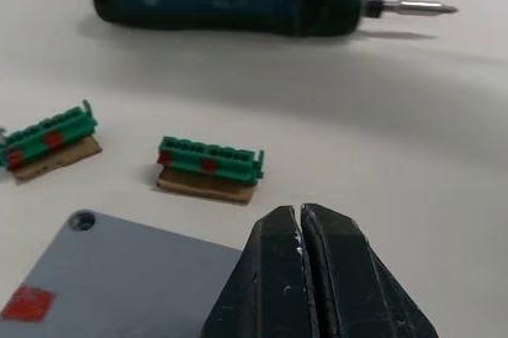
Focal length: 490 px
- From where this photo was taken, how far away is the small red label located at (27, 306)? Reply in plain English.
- The distance from the camera to the small red label located at (27, 306) is 11.8 centimeters.
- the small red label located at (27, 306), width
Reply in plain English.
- The span of the small red label located at (27, 306) from edge to edge is 1.1 centimeters.
